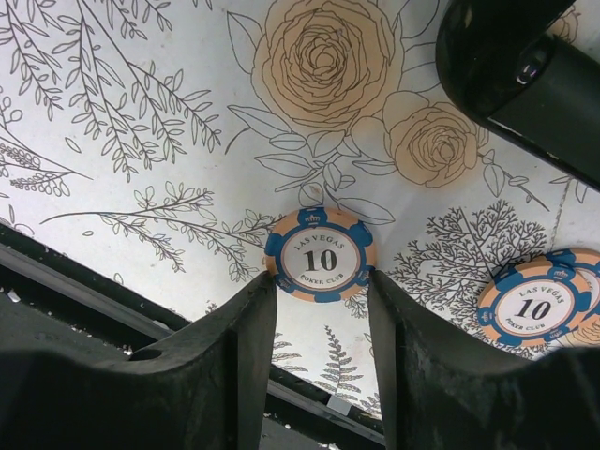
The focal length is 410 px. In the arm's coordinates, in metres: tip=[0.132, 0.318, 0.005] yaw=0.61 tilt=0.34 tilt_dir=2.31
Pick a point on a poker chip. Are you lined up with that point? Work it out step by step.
Poker chip: at (319, 246)
Where the gripper would land: (322, 279)
Gap right in the picture ≈ -0.001 m
Gap up in the picture ≈ 0.015 m
Picture right, in the arm's axes = (cos(yaw), sin(yaw)) = (cos(0.61), sin(0.61)) = (0.820, 0.573)
Picture up, in the arm's axes = (-sin(yaw), cos(yaw)) = (-0.573, 0.820)
Move = gap right · picture right + gap up · picture up = -0.001 · (0.820, 0.573) + 0.015 · (-0.573, 0.820) = (-0.009, 0.012) m
Target = tip + move = (0.132, 0.318) + (-0.009, 0.012) = (0.123, 0.330) m
Length of the move = √((-0.009)² + 0.012²) = 0.015 m
Lined up (within 0.02 m)? 0.015 < 0.02, so yes
